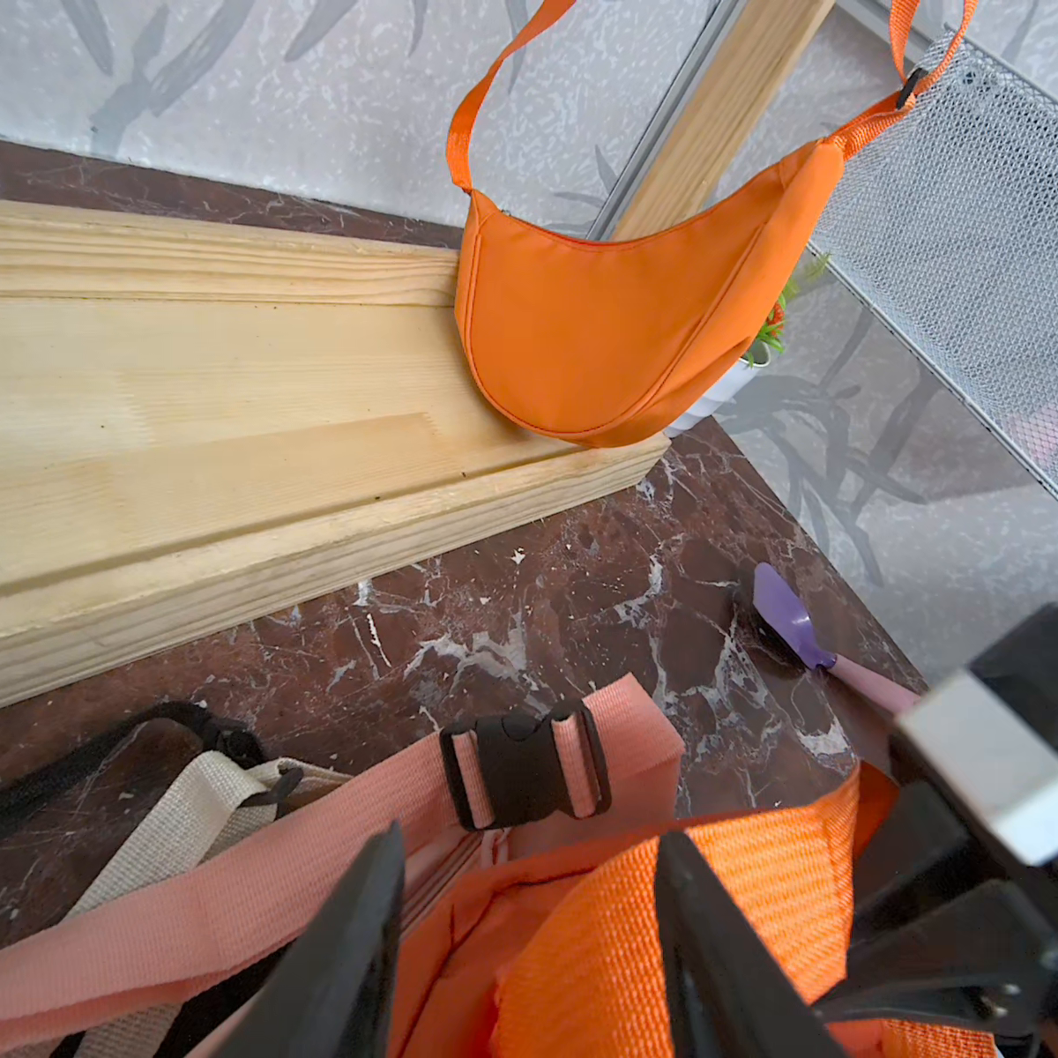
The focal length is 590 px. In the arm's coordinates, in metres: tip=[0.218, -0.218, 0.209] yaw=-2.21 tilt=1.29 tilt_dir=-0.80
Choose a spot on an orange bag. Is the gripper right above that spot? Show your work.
Orange bag: pixel (599, 328)
Where the gripper would land: (264, 1023)
Gap right in the image ≈ 0.098 m
Gap up in the image ≈ 0.367 m
Image right, in the arm's axes = (cos(yaw), sin(yaw)) = (cos(-2.21), sin(-2.21)) = (-0.597, -0.803)
Image up, in the arm's axes = (-sin(yaw), cos(yaw)) = (0.803, -0.597)
Move = gap right * image right + gap up * image up = 0.098 * (-0.597, -0.803) + 0.367 * (0.803, -0.597) = (0.236, -0.298) m
New position = tip + move = (0.218, -0.218) + (0.236, -0.298) = (0.454, -0.516) m
Length of the move = sqrt(0.236^2 + (-0.298)^2) = 0.380 m
Lined up (within 0.02 m)? 0.380 >= 0.02, so no
